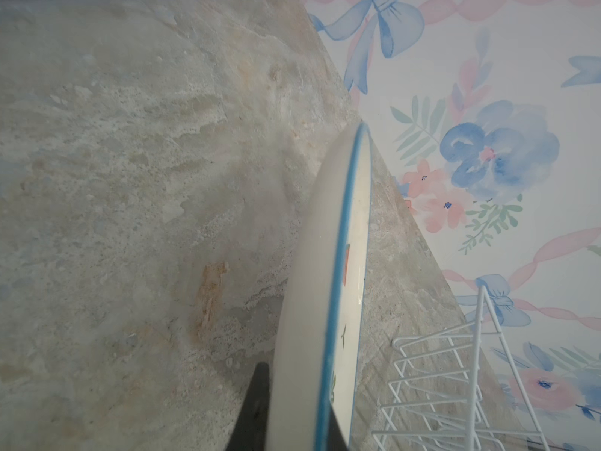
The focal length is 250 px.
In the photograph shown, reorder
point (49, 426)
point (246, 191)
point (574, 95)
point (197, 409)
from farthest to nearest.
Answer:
point (574, 95), point (246, 191), point (197, 409), point (49, 426)

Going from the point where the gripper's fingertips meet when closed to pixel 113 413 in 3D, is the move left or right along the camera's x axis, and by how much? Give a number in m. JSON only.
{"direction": "left", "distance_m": 0.094}

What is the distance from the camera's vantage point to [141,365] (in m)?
0.141

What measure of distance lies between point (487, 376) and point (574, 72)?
57.4 cm

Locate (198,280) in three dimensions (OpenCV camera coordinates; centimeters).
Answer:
(-7.5, 3.7, 17.8)

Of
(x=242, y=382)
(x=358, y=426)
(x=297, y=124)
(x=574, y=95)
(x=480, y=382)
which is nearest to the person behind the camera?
(x=242, y=382)

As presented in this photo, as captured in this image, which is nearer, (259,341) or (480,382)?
(259,341)

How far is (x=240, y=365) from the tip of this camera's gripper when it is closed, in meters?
0.109

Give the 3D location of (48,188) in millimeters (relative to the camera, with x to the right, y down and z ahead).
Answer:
(-140, -19, 130)

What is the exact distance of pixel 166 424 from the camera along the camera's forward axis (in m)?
0.142

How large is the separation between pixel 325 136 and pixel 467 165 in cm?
26.6

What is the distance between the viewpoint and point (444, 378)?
17.18 inches

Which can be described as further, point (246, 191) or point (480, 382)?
point (480, 382)

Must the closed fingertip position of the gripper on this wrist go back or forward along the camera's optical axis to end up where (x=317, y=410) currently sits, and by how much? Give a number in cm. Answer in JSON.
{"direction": "back", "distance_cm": 3.5}

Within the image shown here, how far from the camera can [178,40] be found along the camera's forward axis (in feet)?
0.716

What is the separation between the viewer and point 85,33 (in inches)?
6.49

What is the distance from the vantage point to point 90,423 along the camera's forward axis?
11.9 centimetres

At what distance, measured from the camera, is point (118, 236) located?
149 millimetres

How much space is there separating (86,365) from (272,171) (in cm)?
20.2

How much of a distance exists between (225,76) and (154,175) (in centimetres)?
13.2

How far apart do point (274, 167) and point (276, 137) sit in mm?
37

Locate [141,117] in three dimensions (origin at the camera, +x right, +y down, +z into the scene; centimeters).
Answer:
(-11.7, -7.3, 17.8)

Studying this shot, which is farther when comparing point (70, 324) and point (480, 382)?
point (480, 382)

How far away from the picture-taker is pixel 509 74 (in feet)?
1.221

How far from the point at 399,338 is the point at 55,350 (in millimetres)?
364

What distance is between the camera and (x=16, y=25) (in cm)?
13.9

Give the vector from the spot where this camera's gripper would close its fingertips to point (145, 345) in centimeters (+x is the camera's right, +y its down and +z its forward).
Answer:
(-8.7, 1.5, 5.2)
